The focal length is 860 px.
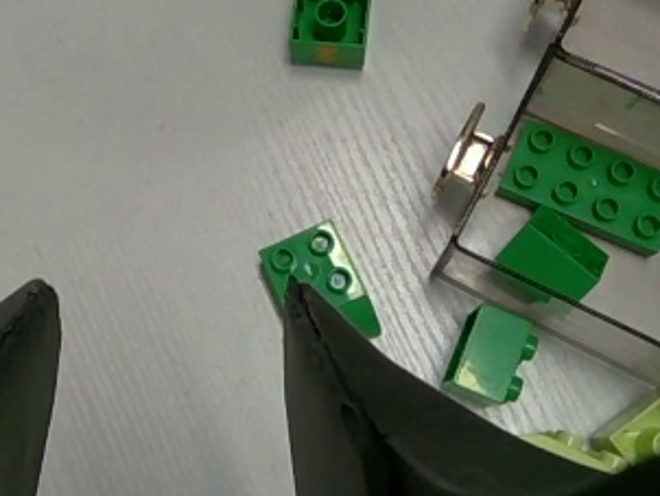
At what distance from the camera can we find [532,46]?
375 millimetres

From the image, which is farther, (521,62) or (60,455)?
(521,62)

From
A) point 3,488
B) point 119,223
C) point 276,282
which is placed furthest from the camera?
point 119,223

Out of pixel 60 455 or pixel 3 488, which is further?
pixel 60 455

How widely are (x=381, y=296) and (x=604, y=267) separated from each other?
3.43 inches

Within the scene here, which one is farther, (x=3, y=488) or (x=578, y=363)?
(x=578, y=363)

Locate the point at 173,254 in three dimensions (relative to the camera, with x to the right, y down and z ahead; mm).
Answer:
(-66, 3, 355)

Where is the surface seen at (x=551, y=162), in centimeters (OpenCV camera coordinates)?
(8.6, -3.4, 35.2)

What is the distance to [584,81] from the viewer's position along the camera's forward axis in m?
0.32

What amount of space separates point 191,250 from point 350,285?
70mm

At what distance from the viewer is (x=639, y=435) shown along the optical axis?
32.3 cm

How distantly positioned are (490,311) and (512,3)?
143 mm

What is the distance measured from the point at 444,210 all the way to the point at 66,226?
0.16 m

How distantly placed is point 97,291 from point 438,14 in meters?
0.19

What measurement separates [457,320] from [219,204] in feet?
0.35

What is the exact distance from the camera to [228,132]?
1.203 ft

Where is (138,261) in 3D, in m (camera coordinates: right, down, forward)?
(-0.080, 0.006, 0.354)

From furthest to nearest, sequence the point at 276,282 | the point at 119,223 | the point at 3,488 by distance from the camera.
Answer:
1. the point at 119,223
2. the point at 276,282
3. the point at 3,488

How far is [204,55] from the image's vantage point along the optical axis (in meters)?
0.37

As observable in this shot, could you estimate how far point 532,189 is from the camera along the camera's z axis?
35.0cm

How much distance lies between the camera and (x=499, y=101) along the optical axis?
1.214 feet

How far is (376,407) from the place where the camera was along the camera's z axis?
9.3 centimetres

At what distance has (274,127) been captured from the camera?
367 millimetres
